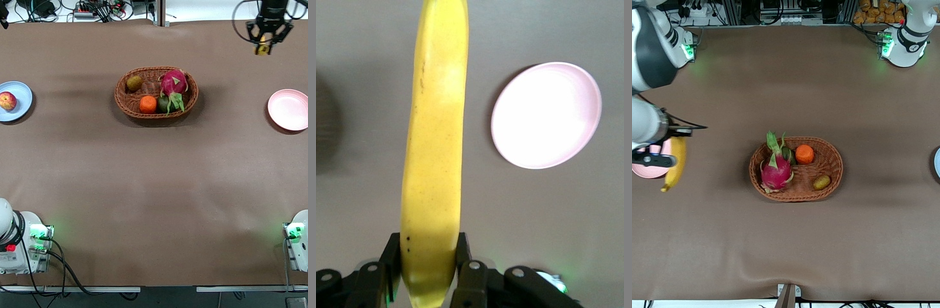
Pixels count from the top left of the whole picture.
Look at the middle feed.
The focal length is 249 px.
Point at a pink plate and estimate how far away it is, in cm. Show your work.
Pixel: (547, 115)
Edges: (500, 153), (591, 77)
Size in pixels = sqrt((591 - 500)^2 + (153 - 77)^2) = 119 px
Real size ≈ 19.9 cm
Depth = focal length * real size / size in pixels = 249 * 19.9 / 119 = 41.6 cm
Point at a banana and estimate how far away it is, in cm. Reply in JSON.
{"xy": [435, 147], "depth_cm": 13.5}
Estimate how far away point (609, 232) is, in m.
0.61
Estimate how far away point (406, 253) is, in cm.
13.0
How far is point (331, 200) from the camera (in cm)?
50.3
